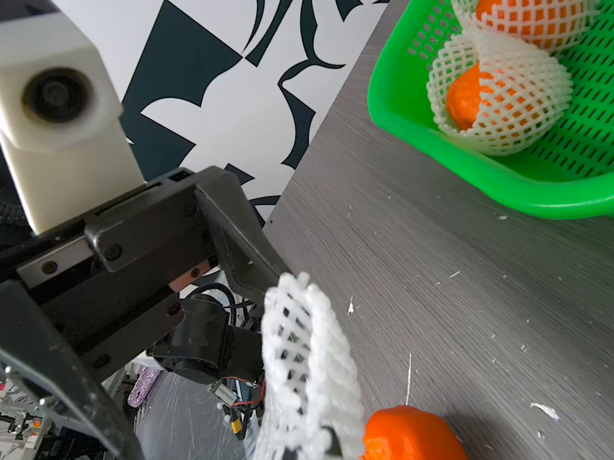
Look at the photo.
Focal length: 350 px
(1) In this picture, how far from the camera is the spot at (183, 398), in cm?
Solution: Roughly 69 cm from the viewpoint.
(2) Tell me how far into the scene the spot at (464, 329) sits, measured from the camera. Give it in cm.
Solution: About 27 cm from the camera.
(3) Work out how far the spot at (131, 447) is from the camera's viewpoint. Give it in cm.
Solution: Looks like 11 cm.
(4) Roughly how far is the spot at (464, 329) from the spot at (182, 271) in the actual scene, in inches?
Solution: Best guess: 8 in.
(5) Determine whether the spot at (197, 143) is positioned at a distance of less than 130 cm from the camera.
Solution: yes
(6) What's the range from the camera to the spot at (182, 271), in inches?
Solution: Close to 8 in.
